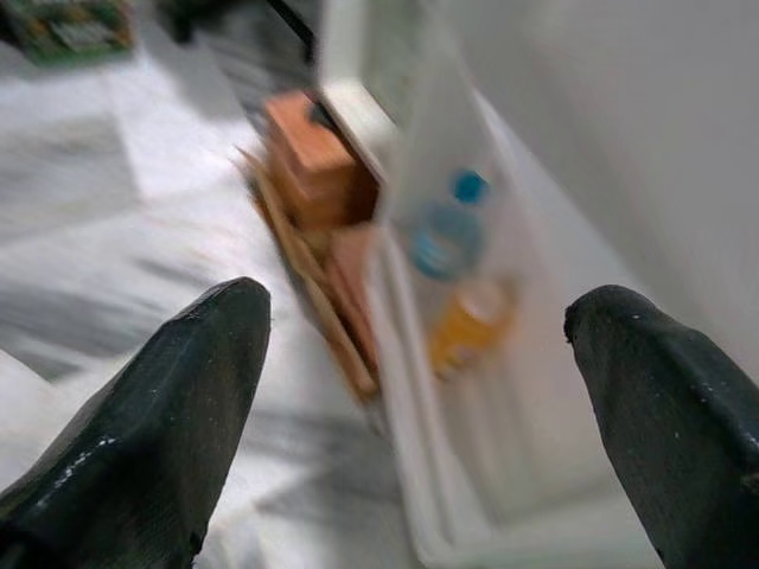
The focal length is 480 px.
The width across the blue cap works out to 0.03 m.
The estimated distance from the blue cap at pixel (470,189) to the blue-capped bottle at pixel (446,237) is 0.06 m.
